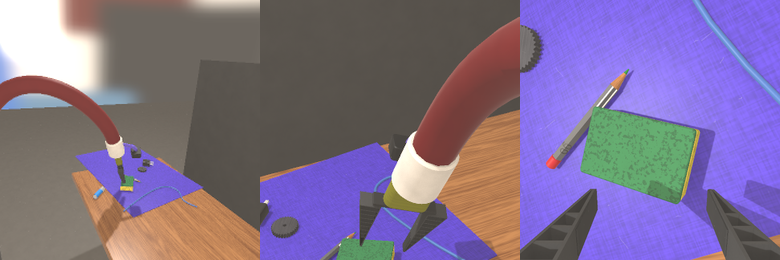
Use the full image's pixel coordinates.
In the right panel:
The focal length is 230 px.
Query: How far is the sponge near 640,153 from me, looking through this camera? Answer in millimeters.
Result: 180 millimeters
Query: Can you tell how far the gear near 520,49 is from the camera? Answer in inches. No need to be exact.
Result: 10 inches
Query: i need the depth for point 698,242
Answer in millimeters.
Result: 192 millimeters
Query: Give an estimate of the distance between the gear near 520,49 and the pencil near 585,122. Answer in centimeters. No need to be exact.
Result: 11 centimeters
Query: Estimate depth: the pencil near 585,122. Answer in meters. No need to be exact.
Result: 0.22 meters
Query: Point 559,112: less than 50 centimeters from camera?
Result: yep
